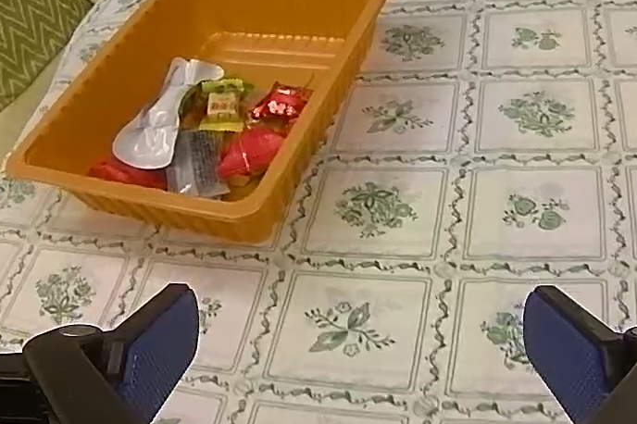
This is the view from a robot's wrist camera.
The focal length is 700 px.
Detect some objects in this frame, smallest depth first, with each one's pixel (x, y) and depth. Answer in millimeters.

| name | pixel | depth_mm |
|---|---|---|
| red snack package | [250, 152] | 442 |
| red snack package | [110, 168] | 472 |
| red snack package | [283, 104] | 502 |

